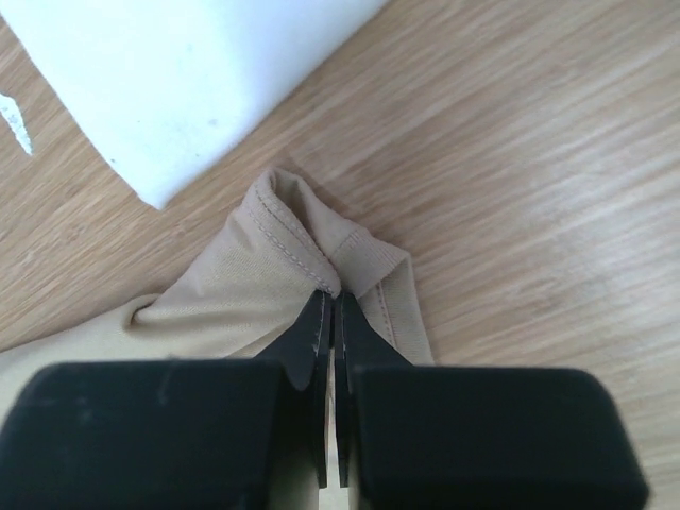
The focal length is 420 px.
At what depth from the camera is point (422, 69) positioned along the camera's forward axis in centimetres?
12.7

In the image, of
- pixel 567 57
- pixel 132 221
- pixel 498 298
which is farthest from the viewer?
pixel 132 221

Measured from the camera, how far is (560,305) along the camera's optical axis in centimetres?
13.4

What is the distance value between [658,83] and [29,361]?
27.8cm

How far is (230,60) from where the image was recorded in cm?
13.2

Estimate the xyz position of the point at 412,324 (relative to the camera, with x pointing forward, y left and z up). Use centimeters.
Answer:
(14.8, -2.5, -2.5)

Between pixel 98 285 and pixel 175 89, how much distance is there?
3.91 inches

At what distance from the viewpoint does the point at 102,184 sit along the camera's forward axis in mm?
171

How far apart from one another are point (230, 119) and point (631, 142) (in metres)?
0.123

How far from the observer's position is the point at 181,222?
16.5 cm

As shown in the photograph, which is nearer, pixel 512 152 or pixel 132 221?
pixel 512 152

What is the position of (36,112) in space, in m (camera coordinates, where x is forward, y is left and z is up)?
(0.172, 0.127, 0.059)

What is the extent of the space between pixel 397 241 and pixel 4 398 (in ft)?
0.761

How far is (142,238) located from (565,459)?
17.5 centimetres

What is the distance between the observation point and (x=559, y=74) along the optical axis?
0.385 feet

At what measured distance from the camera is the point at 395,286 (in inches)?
5.72

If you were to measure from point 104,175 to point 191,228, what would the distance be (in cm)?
4.5

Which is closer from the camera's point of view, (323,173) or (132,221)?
(323,173)

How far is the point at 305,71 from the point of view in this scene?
0.425 ft

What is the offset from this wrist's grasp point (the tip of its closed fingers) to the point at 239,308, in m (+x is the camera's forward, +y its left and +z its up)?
(0.014, 0.037, -0.003)

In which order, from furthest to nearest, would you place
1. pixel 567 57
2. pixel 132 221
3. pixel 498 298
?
pixel 132 221, pixel 498 298, pixel 567 57

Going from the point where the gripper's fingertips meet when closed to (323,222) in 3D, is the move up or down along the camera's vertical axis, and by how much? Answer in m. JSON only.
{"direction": "up", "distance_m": 0.029}

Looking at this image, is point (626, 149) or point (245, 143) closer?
point (626, 149)

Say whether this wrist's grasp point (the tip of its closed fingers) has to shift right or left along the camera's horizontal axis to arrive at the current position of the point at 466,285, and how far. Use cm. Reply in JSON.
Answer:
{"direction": "right", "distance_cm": 4.5}

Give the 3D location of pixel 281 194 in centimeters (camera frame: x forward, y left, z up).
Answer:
(14.6, 2.1, 2.1)

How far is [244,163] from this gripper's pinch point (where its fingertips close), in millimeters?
60

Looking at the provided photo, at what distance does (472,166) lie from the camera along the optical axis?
5.12 inches
